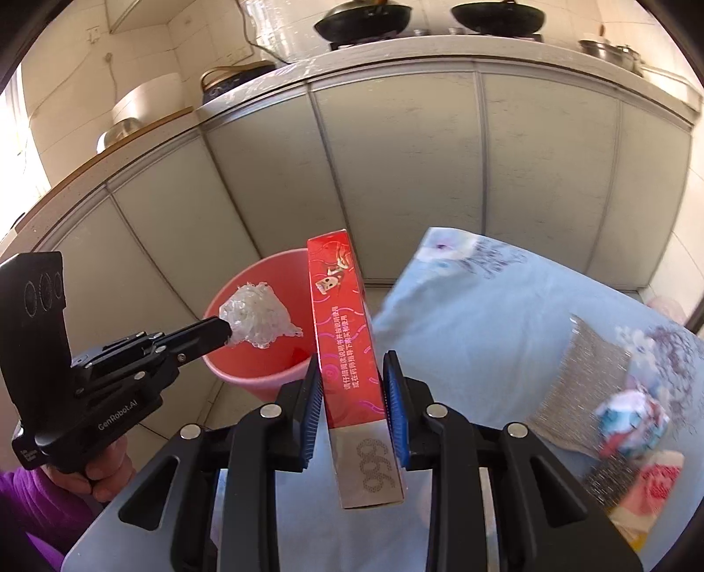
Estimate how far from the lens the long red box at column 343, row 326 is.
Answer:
approximately 11.7 centimeters
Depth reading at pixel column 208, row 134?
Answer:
approximately 65.0 centimeters
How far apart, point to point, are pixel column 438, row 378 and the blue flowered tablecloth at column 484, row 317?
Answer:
approximately 8.4 centimeters
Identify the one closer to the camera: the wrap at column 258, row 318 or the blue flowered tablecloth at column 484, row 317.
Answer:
the wrap
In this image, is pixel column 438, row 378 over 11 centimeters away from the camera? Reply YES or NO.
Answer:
YES
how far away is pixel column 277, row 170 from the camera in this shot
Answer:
approximately 71.2 centimeters
